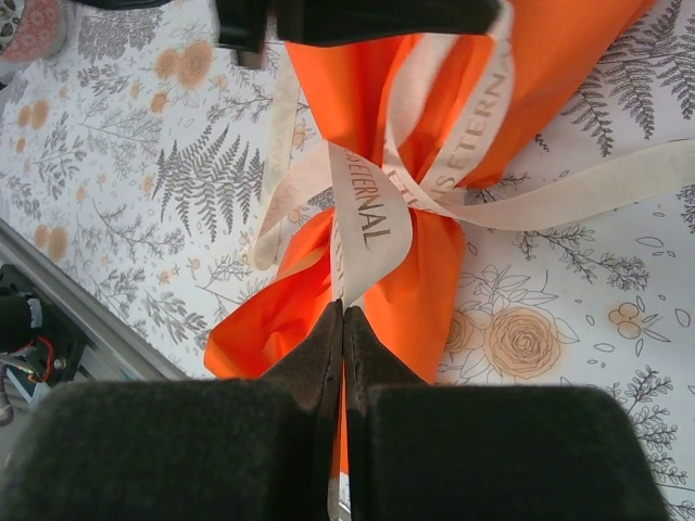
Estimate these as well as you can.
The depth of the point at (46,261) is 50 cm.
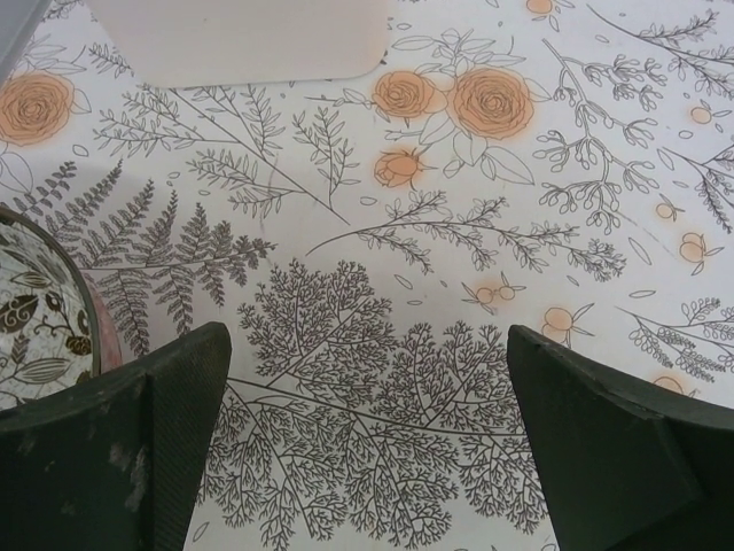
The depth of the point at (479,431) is 17 cm.
